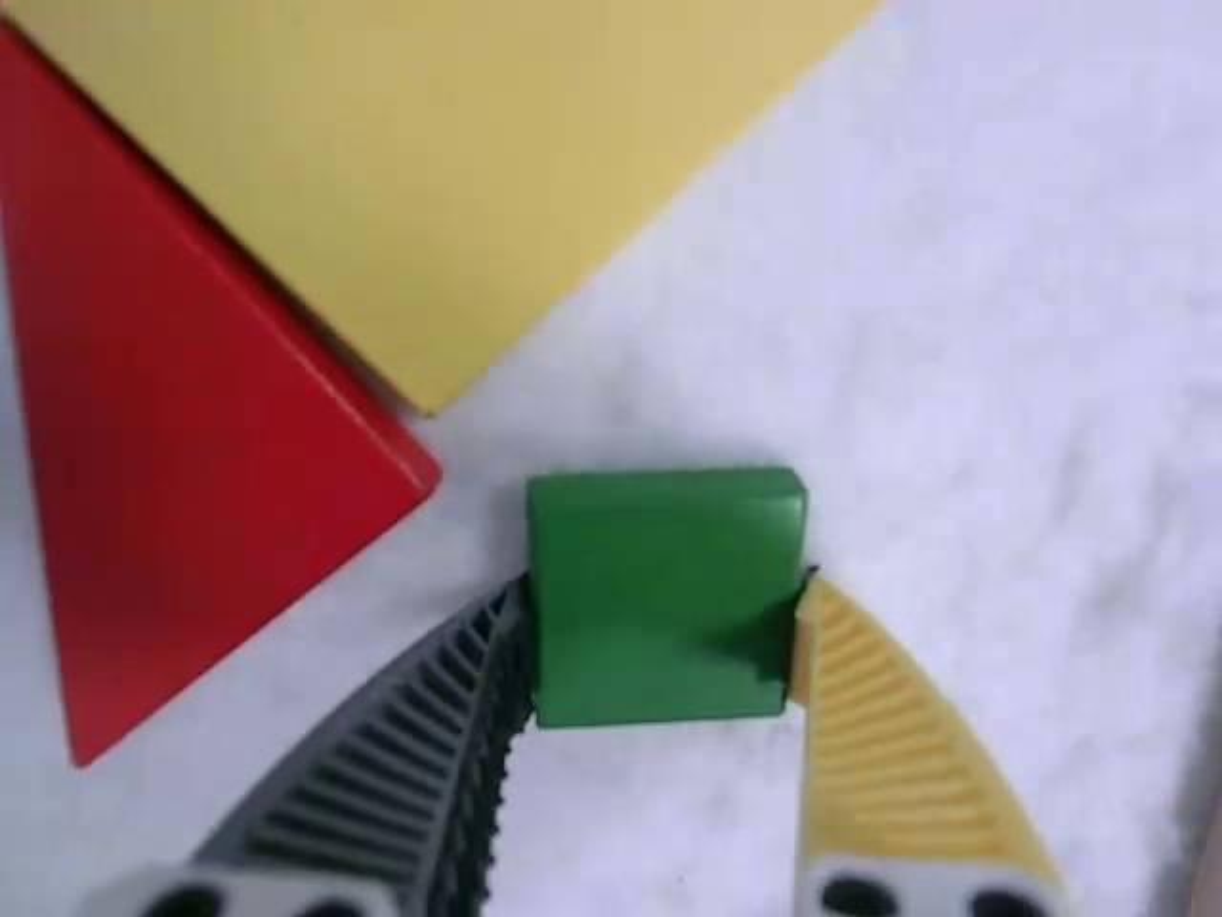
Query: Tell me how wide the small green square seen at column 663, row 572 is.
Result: 1.3 inches
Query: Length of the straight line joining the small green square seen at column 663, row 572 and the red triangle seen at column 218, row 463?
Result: 2.3 inches
